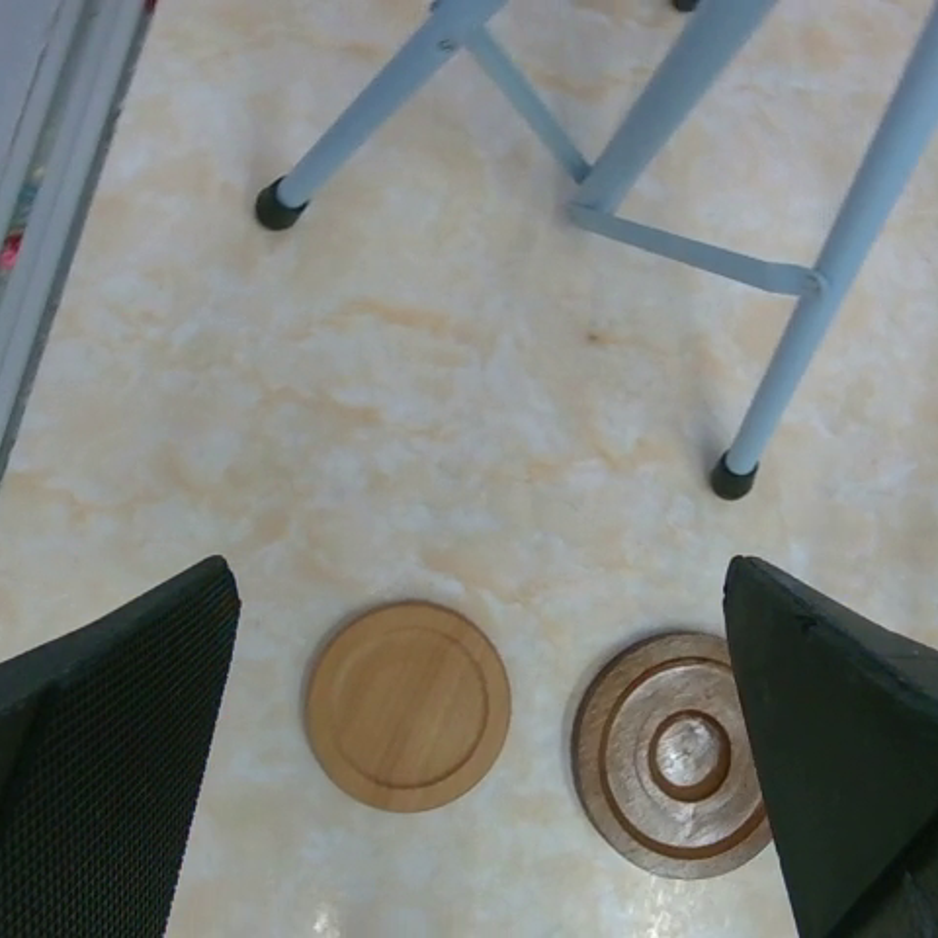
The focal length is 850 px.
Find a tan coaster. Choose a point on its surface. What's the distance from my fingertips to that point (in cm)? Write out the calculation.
Where the fingertips would meet: pixel (479, 579), depth ~ 14.9 cm
Tan coaster: pixel (409, 704), depth ~ 37.0 cm
Ahead = object depth - fingertip depth = 37.0 - 14.9 = 22.1 cm
Right of the fingertips ~ -3.1 cm
Down from the fingertips ~ 8.4 cm
Total distance = sqrt(ahead**2 + right**2 + down**2) = sqrt(22.1**2 + (-3.1)**2 + 8.4**2) = 23.8 cm
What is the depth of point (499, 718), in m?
0.38
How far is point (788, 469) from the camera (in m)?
0.42
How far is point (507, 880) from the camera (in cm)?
37.3
